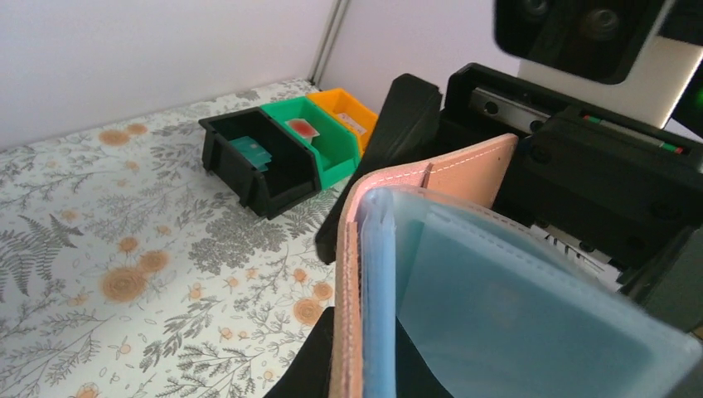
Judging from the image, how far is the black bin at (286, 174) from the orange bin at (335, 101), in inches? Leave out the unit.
9.9
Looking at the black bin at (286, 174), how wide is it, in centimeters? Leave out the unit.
12.9
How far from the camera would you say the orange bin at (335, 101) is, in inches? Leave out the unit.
31.3
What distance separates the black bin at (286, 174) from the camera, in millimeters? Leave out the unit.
628
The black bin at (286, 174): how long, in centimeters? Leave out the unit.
18.8
